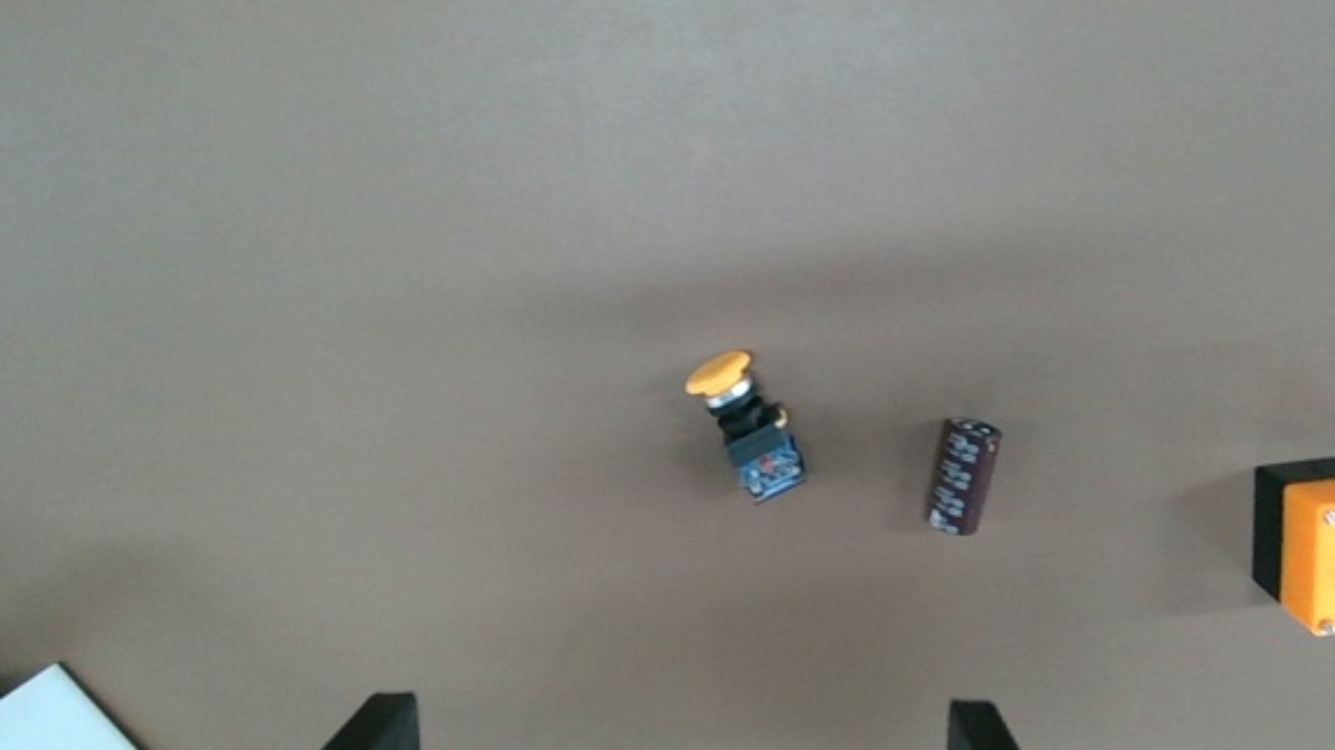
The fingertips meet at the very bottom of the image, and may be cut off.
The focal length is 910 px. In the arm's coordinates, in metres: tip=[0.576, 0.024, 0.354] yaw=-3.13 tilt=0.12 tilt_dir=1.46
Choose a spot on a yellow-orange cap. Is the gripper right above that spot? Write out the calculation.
Yellow-orange cap: at (716, 373)
Going straight down, the gripper lands at: (733, 363)
Offset right in the image ≈ -0.009 m
Offset up in the image ≈ -0.005 m
Image right, in the arm's axes = (cos(yaw), sin(yaw)) = (cos(-3.13), sin(-3.13)) = (-1.000, -0.012)
Image up, in the arm's axes = (-sin(yaw), cos(yaw)) = (0.012, -1.000)
Move = offset right × image right + offset up × image up = -0.009 × (-1.000, -0.012) + (-0.005) × (0.012, -1.000) = (0.009, 0.005) m
New position = tip + move = (0.576, 0.024) + (0.009, 0.005) = (0.585, 0.029) m
Length of the move = √(0.009² + 0.005²) = 0.010 m
Lined up (within 0.02 m)? 0.010 < 0.02, so yes
